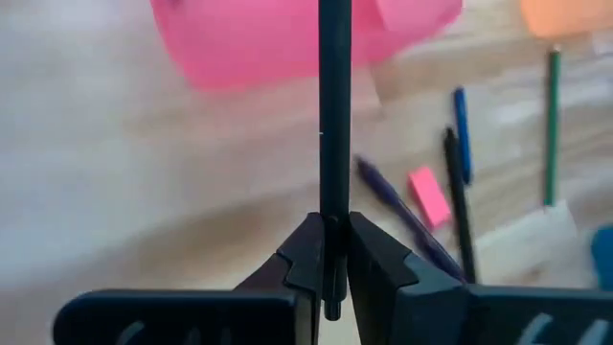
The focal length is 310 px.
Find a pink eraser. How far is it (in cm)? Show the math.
Position in the image: (422, 180)
Edges: (417, 170), (441, 223)
Size in the image = sqrt((441 - 417)^2 + (223 - 170)^2) = 58 px
Real size ≈ 4.8 cm
Depth = focal length * real size / size in the image = 310 * 4.8 / 58 = 25.7 cm
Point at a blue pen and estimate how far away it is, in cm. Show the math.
Position in the image: (458, 94)
Edges: (458, 87), (469, 184)
Size in the image = sqrt((469 - 458)^2 + (184 - 87)^2) = 98 px
Real size ≈ 8.8 cm
Depth = focal length * real size / size in the image = 310 * 8.8 / 98 = 27.8 cm
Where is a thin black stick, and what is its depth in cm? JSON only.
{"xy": [330, 133], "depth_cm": 9.4}
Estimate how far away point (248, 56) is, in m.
0.224
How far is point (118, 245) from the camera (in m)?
0.187
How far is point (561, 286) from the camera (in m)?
0.293
